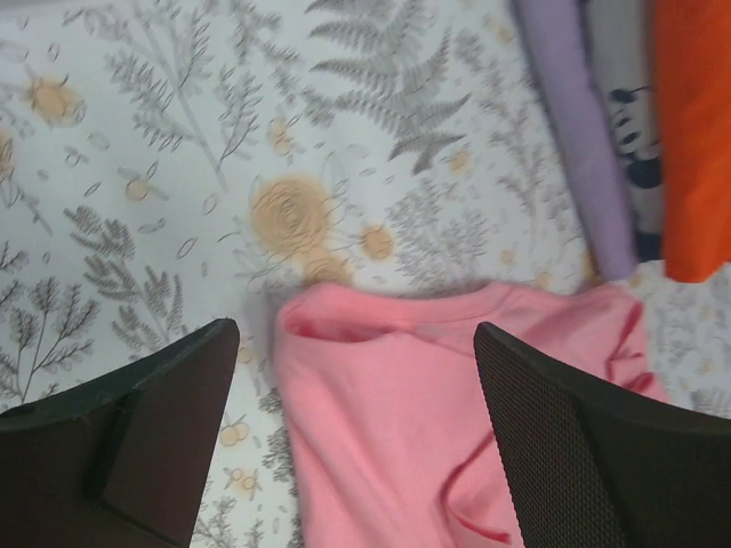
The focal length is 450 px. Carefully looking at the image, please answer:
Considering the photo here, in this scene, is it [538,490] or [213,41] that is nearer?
[538,490]

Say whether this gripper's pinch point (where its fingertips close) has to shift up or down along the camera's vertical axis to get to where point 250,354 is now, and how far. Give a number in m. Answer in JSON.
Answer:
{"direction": "down", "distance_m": 0.023}

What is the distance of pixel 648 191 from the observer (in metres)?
0.322

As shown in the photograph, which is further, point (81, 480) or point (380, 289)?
point (380, 289)

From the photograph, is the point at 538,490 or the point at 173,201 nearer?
the point at 538,490

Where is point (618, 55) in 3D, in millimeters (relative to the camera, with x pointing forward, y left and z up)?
(288, -170, 145)

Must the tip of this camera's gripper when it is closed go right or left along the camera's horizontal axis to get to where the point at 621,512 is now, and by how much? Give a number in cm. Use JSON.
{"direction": "right", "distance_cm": 4.2}

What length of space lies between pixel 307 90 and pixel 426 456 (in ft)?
0.784

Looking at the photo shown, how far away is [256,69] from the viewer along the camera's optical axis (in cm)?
23.1

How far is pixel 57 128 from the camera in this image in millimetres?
193

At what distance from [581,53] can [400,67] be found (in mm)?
133

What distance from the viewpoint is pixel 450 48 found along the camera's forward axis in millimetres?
286

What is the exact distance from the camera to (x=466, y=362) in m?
0.308

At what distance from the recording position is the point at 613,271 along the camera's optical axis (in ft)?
1.153

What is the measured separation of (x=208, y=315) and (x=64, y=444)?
16.7 centimetres

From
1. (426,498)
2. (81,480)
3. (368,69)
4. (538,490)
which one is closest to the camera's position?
(81,480)

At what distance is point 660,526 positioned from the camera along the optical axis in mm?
63

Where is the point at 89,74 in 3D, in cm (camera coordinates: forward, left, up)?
(19.7, 11.9, 9.1)

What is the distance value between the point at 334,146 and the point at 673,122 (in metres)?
0.217

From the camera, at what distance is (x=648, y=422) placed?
68mm

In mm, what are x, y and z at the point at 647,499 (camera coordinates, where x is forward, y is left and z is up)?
(62, -41, -31)

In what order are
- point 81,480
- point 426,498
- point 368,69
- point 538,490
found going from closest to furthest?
point 81,480 → point 538,490 → point 368,69 → point 426,498

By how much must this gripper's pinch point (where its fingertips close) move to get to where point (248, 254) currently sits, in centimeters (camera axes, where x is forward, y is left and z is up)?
(8.6, 5.5, 3.1)

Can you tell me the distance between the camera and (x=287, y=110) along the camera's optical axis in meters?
0.240

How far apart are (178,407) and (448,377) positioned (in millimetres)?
225

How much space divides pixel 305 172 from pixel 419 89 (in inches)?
3.71

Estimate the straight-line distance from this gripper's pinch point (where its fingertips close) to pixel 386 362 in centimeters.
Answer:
13.3
